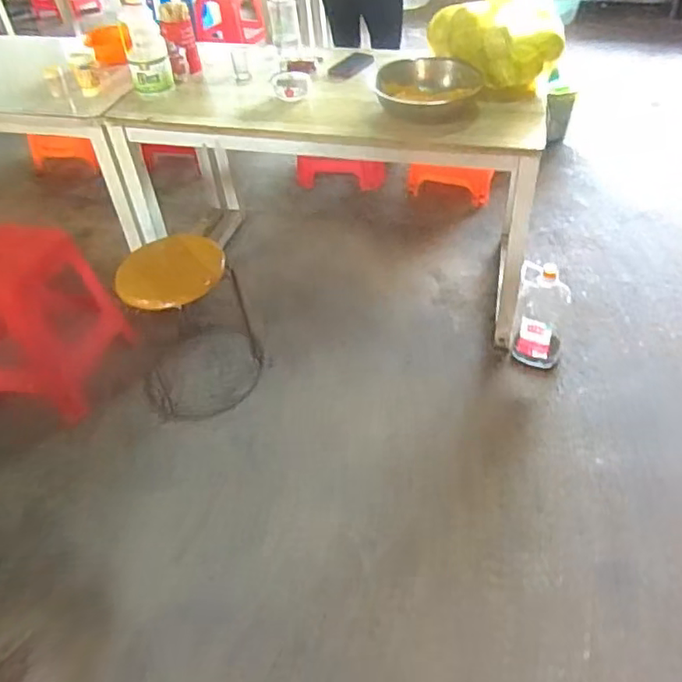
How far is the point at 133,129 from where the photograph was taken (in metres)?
1.588

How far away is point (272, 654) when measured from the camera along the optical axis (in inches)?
55.08

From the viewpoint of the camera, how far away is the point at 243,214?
2408 millimetres

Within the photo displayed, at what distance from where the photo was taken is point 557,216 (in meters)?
2.351

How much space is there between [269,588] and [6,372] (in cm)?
95.8

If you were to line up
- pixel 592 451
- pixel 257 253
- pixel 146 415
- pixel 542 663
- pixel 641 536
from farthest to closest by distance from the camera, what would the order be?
1. pixel 257 253
2. pixel 146 415
3. pixel 592 451
4. pixel 641 536
5. pixel 542 663

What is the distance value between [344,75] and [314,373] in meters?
0.913

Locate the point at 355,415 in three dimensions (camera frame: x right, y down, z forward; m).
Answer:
(0.044, 0.208, 1.793)

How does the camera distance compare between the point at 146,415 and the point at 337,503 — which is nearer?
the point at 337,503

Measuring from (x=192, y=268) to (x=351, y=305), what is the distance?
597mm

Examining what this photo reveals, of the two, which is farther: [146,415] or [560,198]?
[560,198]

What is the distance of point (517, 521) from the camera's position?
5.039ft

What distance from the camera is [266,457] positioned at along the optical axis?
172.4 centimetres

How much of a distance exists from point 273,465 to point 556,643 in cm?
79.5

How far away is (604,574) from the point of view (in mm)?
1424

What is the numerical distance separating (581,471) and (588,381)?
12.19 inches

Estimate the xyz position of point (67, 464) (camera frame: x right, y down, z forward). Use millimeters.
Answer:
(-716, 316, 1728)

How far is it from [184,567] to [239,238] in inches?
48.36

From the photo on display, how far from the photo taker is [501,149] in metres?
1.410

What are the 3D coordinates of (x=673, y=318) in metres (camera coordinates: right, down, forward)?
(1.100, -0.076, 1.943)

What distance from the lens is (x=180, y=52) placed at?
67.65 inches

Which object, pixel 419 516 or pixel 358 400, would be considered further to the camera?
pixel 358 400

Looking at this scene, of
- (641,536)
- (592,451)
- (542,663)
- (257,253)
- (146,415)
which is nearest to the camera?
(542,663)
